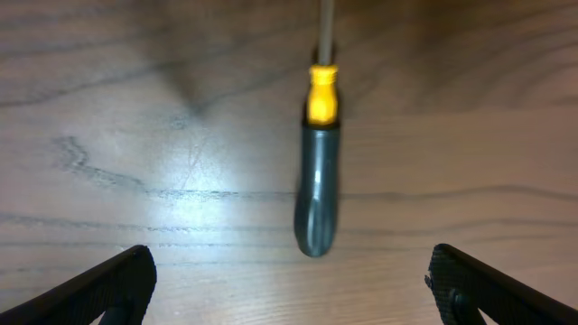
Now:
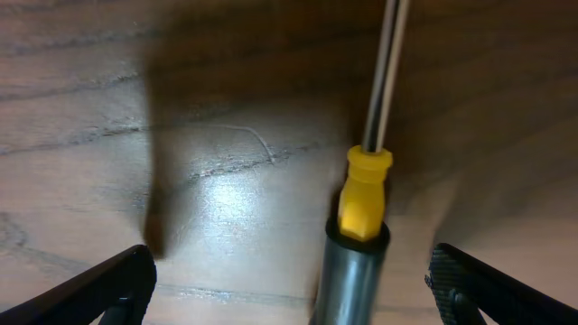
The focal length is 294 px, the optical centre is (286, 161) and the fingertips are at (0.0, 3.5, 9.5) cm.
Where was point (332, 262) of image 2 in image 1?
[306, 143]
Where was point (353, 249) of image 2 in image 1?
[318, 129]
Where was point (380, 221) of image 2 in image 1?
[335, 111]
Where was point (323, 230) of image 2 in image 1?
[299, 127]
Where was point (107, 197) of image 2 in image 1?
[150, 119]
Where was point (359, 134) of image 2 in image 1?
[316, 57]
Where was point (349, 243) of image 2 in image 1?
[316, 126]
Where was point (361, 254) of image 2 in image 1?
[324, 131]
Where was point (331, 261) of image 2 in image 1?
[306, 143]
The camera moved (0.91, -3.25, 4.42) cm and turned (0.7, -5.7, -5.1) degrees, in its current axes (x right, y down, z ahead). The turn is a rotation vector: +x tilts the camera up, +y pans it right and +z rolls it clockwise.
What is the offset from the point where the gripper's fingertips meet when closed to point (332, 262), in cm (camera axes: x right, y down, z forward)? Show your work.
Match in image 1: (306, 143)
Lens distortion: small
With the camera's turn undone = (306, 143) rotated by (-0.7, 5.7, 5.1) degrees = (337, 150)
Shift in y = 150 - 262 = -112 px
Pixels from centre = 150 - 161 = -11 px
Depth = (focal length · move down - pixels from centre · move ahead) / shift = (294 · (-3.25) - (-11) · 4.42) / (-112) = (-955.5 - (-48.62)) / (-112) = -906.88 / (-112) = 8.1 cm
Right of the camera = (x - centre x) · depth / focal length = (332 - 286) · 8.1 / 294 = 1.3 cm
Down from the camera = (y - centre y) · depth / focal length = (262 - 161) · 8.1 / 294 = 2.8 cm
From the fingertips = (right, down, depth) - fingertips = (1.3, 2.8, 8.1) - (0.0, 3.5, 9.5) = (1.3, -0.7, -1.4) cm
Is that point where the fingertips would close? maybe
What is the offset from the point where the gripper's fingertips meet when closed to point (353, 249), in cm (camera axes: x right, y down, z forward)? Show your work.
Match in image 1: (318, 129)
Lens distortion: small
With the camera's turn undone = (318, 129) rotated by (-0.7, 5.7, 5.1) degrees = (351, 136)
Shift in y = 136 - 249 = -113 px
Pixels from centre = 136 - 161 = -25 px
Depth = (focal length · move down - pixels from centre · move ahead) / shift = (294 · (-3.25) - (-25) · 4.42) / (-113) = (-955.5 - (-110.5)) / (-113) = -845 / (-113) = 7.5 cm
Right of the camera = (x - centre x) · depth / focal length = (353 - 286) · 7.5 / 294 = 1.7 cm
Down from the camera = (y - centre y) · depth / focal length = (249 - 161) · 7.5 / 294 = 2.2 cm
From the fingertips = (right, down, depth) - fingertips = (1.7, 2.2, 7.5) - (0.0, 3.5, 9.5) = (1.7, -1.3, -2.0) cm
Is that point where the fingertips would close? no
